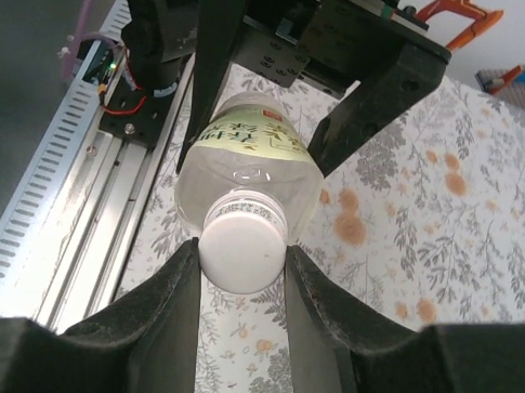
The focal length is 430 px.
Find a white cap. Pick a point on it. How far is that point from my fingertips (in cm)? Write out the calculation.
Where the fingertips would meet: at (245, 254), depth ≈ 14.9 cm
White cap: at (244, 236), depth ≈ 13.7 cm
Forward = object depth - fingertip depth = 13.7 - 14.9 = -1.2 cm
Right of the fingertips ≈ 0.0 cm
Down from the fingertips ≈ -0.7 cm
Straight-line distance = √(forward² + right² + down²) = √((-1.2)² + 0.0² + (-0.7)²) = 1.4 cm
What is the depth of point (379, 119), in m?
0.20
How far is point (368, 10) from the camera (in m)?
0.18
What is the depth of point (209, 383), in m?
0.43
